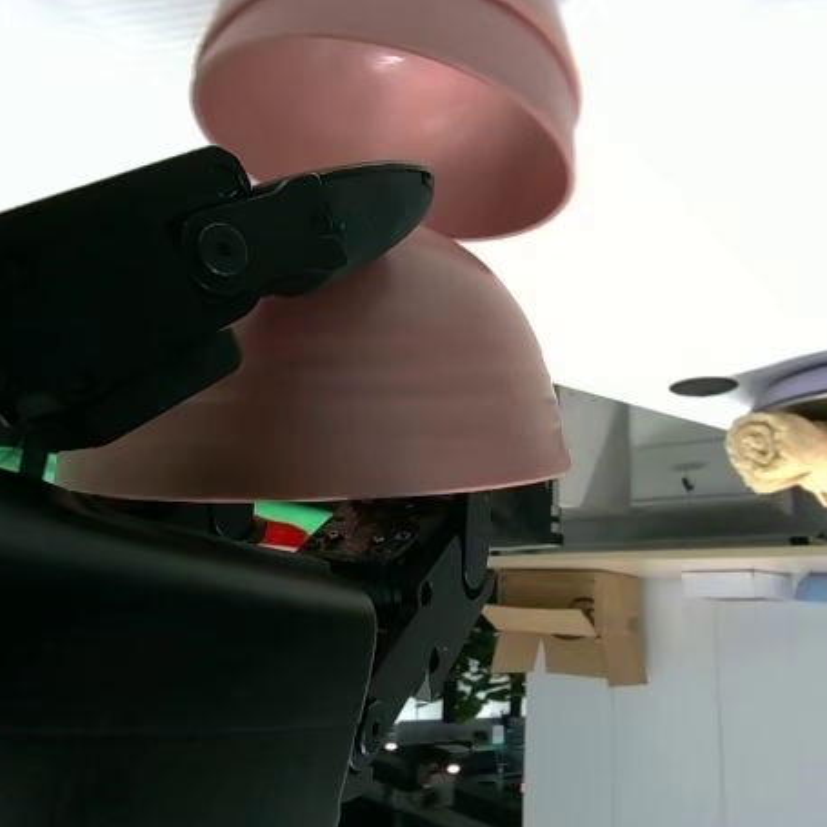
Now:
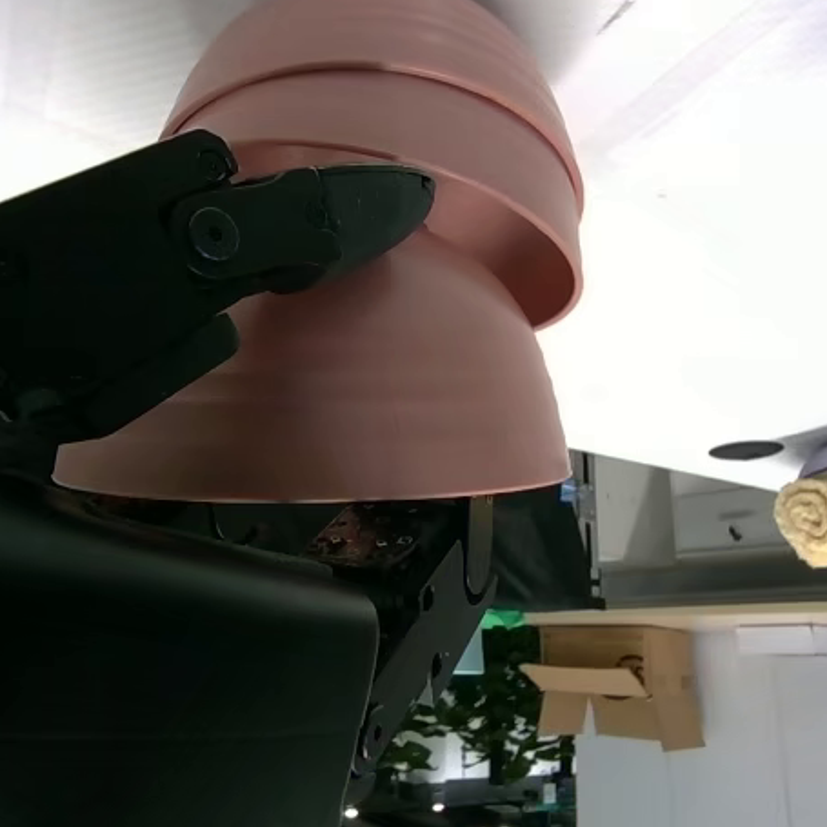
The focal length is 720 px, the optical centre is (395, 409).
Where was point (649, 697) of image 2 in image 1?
[598, 637]
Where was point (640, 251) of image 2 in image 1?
[618, 177]
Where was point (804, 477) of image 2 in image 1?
[754, 411]
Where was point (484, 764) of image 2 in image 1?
[437, 704]
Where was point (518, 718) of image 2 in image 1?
[472, 661]
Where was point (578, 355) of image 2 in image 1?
[554, 282]
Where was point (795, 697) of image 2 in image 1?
[733, 638]
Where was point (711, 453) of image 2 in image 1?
[671, 389]
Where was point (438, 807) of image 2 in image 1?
[392, 745]
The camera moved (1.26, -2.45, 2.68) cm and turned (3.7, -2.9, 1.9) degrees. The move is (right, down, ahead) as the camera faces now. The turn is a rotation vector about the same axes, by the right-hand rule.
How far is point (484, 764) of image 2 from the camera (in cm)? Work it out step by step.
Match in image 1: (437, 704)
Lens distortion: small
Corrected for the turn = (437, 704) rotated by (-3.7, 2.9, -1.9) degrees = (486, 759)
Parallax in y = 759 − 764 = -5 px, too small to triangulate
Depth ≈ 408.8 cm
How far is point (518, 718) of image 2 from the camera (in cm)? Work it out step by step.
Match in image 1: (472, 661)
Lens distortion: small
Corrected for the turn = (472, 661) rotated by (-3.7, 2.9, -1.9) degrees = (521, 713)
Parallax in y = 713 − 718 = -5 px, too small to triangulate
Depth ≈ 364.5 cm
